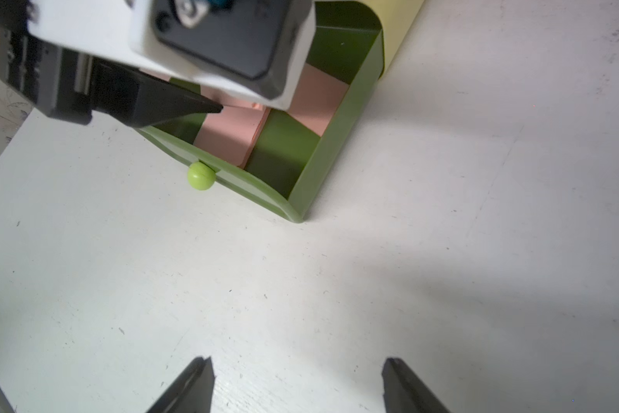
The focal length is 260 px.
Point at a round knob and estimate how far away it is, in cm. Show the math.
Pixel: (202, 177)
Edge pixels: (188, 168), (211, 185)
Span in pixels = sqrt((211 - 188)^2 + (185 - 168)^2) = 29 px
Physical span ≈ 2.3 cm
Distance = focal length * physical span / span in pixels = 260 * 2.3 / 29 = 20.6 cm
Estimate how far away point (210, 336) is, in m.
0.216
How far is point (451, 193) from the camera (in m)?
0.188
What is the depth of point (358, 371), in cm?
17.2
